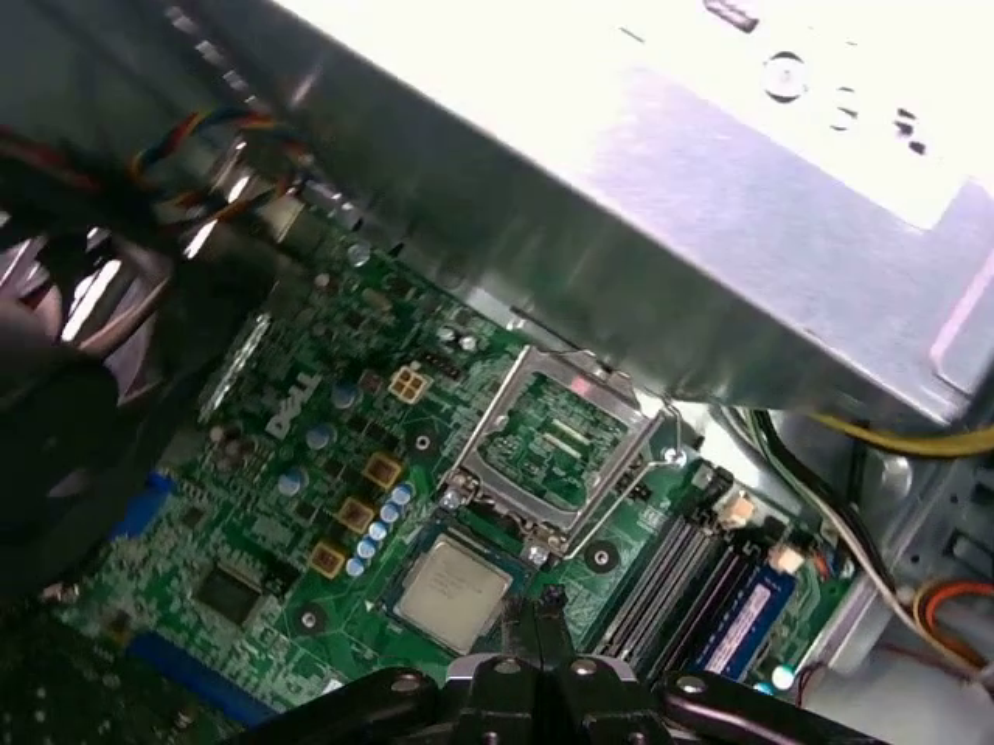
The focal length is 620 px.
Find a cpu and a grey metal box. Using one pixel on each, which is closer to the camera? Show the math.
Cpu: pixel (452, 587), depth ≈ 21.3 cm
Grey metal box: pixel (746, 187), depth ≈ 7.6 cm
Compare the depths: 7.6 < 21.3
Answer: grey metal box
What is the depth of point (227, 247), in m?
0.188
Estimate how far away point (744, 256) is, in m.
0.077
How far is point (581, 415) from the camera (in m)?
0.216
